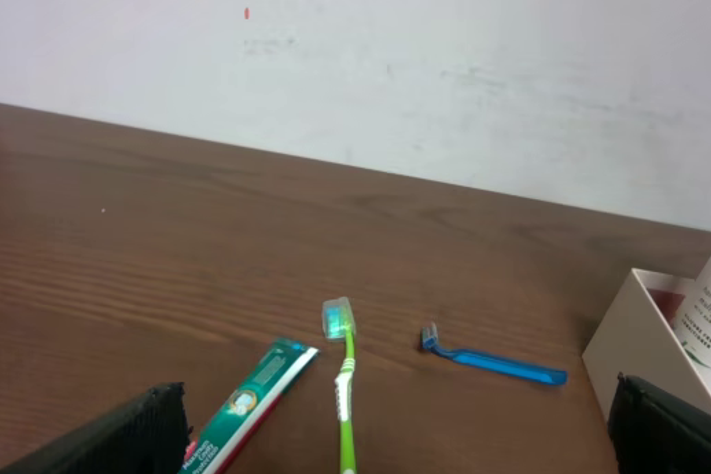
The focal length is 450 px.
Operator: To place a caption next to the toothpaste tube outside the gap between the toothpaste tube and the gripper, should it sit to the right or left of the toothpaste tube?
Robot: left
Operator: To tow the toothpaste tube further from the centre of the photo, which side of it should the rope be tied to, left or right?
Robot: left
